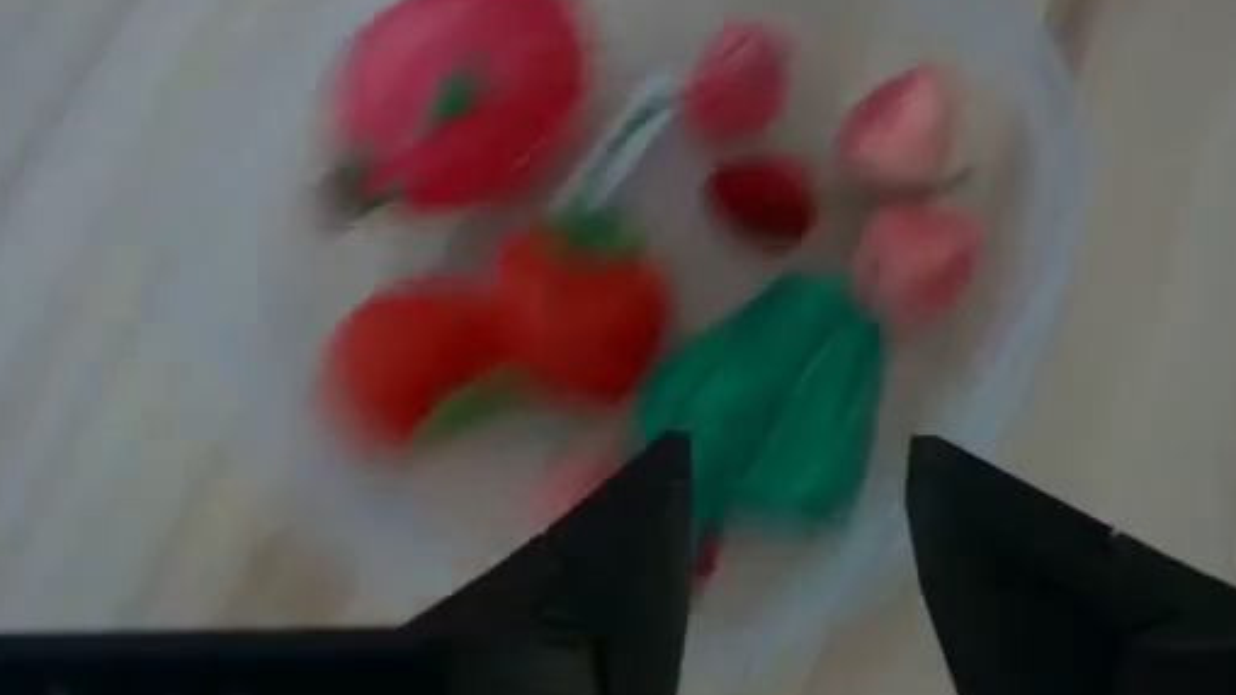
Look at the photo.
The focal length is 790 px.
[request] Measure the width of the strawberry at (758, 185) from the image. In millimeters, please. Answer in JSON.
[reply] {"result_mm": 25}
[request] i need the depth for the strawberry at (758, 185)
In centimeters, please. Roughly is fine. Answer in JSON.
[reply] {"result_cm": 19}
